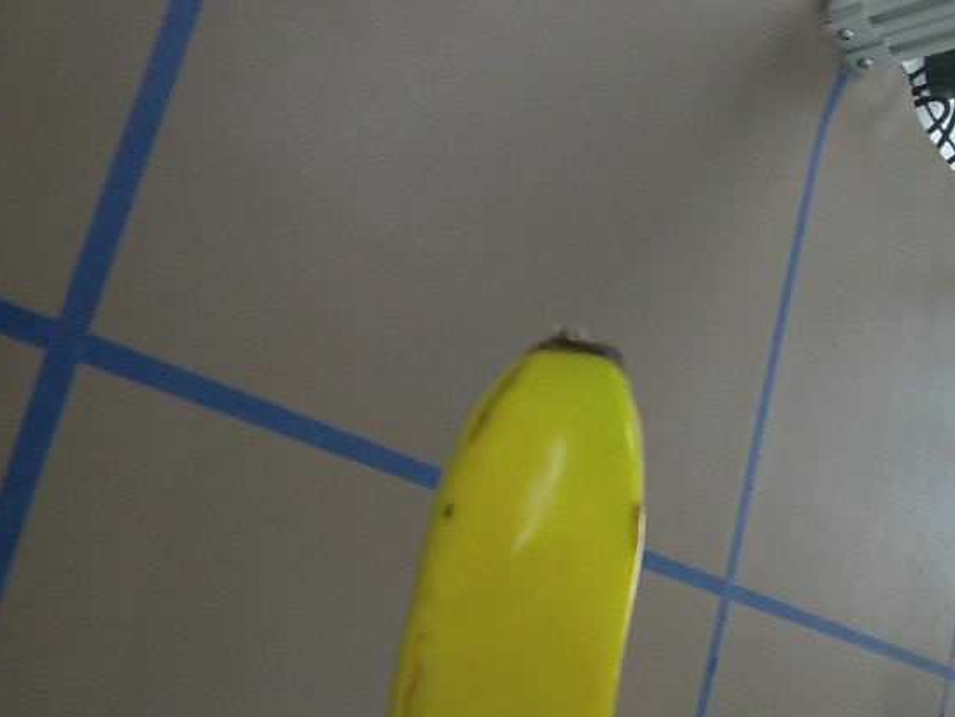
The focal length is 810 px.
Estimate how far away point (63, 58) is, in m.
0.248
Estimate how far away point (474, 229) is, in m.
0.351
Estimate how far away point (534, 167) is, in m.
0.371
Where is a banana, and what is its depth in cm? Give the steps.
Location: (525, 593)
Edges: (421, 577), (629, 613)
Size in pixels = √((629 - 421)² + (613 - 577)²) = 211 px
Real size ≈ 3.5 cm
Distance from the camera = focal length · real size / size in pixels = 810 · 3.5 / 211 = 13.4 cm
